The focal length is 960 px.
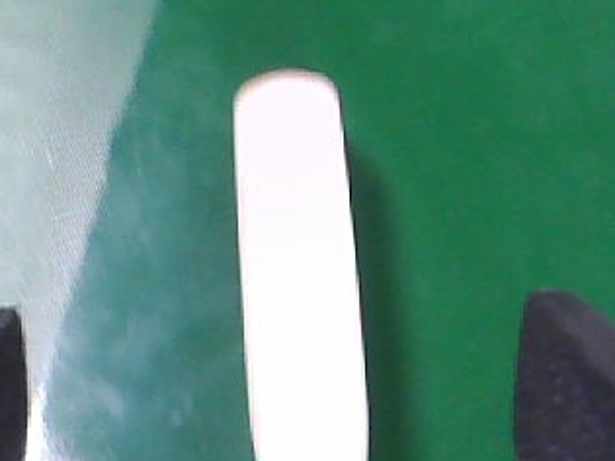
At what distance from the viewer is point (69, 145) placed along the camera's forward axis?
0.40 m

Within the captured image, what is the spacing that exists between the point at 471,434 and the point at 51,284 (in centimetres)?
16.8

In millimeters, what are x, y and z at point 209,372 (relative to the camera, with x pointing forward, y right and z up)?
(368, -36, -53)

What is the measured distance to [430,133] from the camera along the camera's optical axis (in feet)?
1.30

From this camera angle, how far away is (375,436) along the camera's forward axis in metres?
0.36

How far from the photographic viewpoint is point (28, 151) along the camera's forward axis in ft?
1.30

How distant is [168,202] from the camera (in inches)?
15.29

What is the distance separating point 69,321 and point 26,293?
0.02 m

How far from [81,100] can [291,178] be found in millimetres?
122

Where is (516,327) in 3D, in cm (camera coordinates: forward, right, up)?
(37.4, 7.9, -3.6)

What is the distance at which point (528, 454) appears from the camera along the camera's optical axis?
118mm

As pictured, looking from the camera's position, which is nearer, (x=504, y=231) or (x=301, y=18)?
(x=504, y=231)

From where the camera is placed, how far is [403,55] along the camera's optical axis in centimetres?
40.8

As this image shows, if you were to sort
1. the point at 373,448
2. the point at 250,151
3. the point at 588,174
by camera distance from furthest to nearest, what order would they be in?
1. the point at 588,174
2. the point at 373,448
3. the point at 250,151

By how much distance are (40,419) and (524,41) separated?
24.7 cm

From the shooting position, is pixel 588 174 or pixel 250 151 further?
pixel 588 174

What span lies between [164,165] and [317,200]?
3.57 inches

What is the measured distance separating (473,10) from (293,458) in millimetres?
213

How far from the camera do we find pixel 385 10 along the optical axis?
41.5cm

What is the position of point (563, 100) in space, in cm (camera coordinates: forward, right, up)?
(40.1, 10.6, 5.4)

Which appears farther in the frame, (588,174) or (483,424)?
(588,174)

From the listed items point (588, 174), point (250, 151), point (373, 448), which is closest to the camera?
point (250, 151)

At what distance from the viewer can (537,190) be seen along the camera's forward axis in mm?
389
